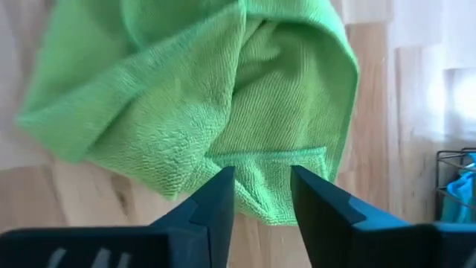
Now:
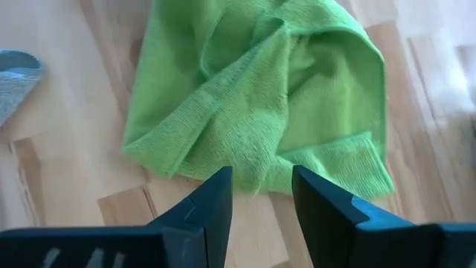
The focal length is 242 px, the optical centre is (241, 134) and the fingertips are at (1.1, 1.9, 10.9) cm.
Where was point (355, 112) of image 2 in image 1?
[314, 122]
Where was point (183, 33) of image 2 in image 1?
out of view
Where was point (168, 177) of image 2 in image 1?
[72, 162]
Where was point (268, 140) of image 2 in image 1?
[199, 139]
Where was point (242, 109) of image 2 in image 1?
[172, 98]
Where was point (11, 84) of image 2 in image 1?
out of view
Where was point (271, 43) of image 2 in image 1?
[218, 22]
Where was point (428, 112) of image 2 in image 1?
[394, 136]
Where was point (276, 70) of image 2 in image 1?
[223, 56]
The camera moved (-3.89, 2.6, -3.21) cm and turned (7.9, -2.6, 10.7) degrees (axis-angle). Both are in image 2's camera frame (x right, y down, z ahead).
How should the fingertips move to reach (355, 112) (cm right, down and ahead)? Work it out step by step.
In image 1: (314, 122)
Lens distortion: small
Without the rotation = (314, 122) rotated by (-7.9, 2.6, -10.7) degrees = (326, 141)
Shift in x = 326 − 355 = -29 px
Pixels from centre = 326 − 241 = 85 px
Depth = (focal length × move right − pixels from centre × move ahead) ÷ shift = (242 × (-3.89) − 85 × (-3.21)) ÷ (-29) = (-941.38 − (-272.85)) ÷ (-29) = -668.53 ÷ (-29) = 23.1 cm
Right of the camera = (x − centre x) × depth ÷ focal length = (355 − 241) × 23.1 ÷ 242 = 10.9 cm
Down from the camera = (y − centre y) × depth ÷ focal length = (112 − 134) × 23.1 ÷ 242 = -2.1 cm
From the fingertips = (right, down, depth) − fingertips = (10.9, -2.1, 23.1) − (1.1, 1.9, 10.9) = (9.8, -4.0, 12.2) cm
If I closed now, would that point be between the fingertips? no
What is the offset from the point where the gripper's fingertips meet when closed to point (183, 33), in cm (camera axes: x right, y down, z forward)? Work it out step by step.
In image 1: out of view, so can't triangulate
Estimated depth ≈ 20.3 cm
Right of the camera = (x − centre x) × depth ÷ focal length = (183 − 241) × 20.3 ÷ 242 = -4.9 cm
Down from the camera = (y − centre y) × depth ÷ focal length = (33 − 134) × 20.3 ÷ 242 = -8.5 cm
From the fingertips = (right, down, depth) − fingertips = (-4.9, -8.5, 20.3) − (1.1, 1.9, 10.9) = (-6.0, -10.4, 9.4) cm
If I closed now, would that point be between the fingertips? no
